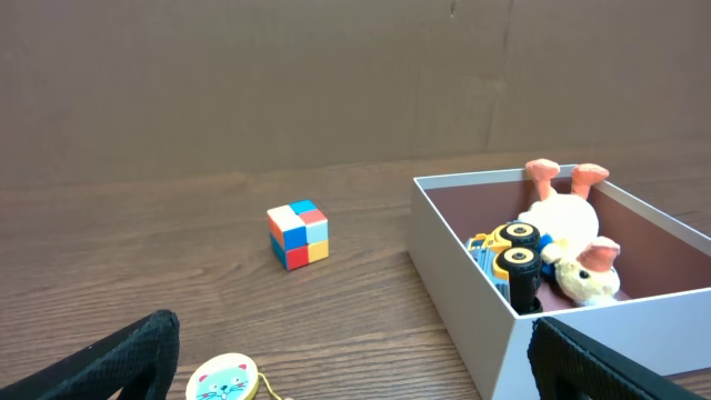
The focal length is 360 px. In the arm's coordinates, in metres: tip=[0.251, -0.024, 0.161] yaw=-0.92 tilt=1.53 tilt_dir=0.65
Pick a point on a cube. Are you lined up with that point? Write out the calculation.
Cube: at (297, 220)
Spot straight below the gripper: below the picture
Error right in the picture ≈ -0.059 m
Error up in the picture ≈ 0.249 m
Picture right, in the arm's axes = (cos(yaw), sin(yaw)) = (cos(-0.92), sin(-0.92)) = (0.606, -0.796)
Picture up, in the arm's axes = (-sin(yaw), cos(yaw)) = (0.796, 0.606)
Move = error right × picture right + error up × picture up = -0.059 × (0.606, -0.796) + 0.249 × (0.796, 0.606) = (0.162, 0.198) m
Target = tip + move = (0.251, -0.024) + (0.162, 0.198) = (0.413, 0.174) m
Distance to move = √(0.162² + 0.198²) = 0.256 m
Lined up (within 0.02 m)? 0.256 ≥ 0.02, so no
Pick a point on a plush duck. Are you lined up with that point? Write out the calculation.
Plush duck: at (579, 253)
Spot straight below the gripper: below the picture
Error right in the picture ≈ 0.207 m
Error up in the picture ≈ 0.201 m
Picture right, in the arm's axes = (cos(yaw), sin(yaw)) = (cos(-0.92), sin(-0.92)) = (0.606, -0.796)
Picture up, in the arm's axes = (-sin(yaw), cos(yaw)) = (0.796, 0.606)
Move = error right × picture right + error up × picture up = 0.207 × (0.606, -0.796) + 0.201 × (0.796, 0.606) = (0.285, -0.043) m
Target = tip + move = (0.251, -0.024) + (0.285, -0.043) = (0.536, -0.067) m
Distance to move = √(0.285² + (-0.043)²) = 0.288 m
Lined up (within 0.02 m)? 0.288 ≥ 0.02, so no
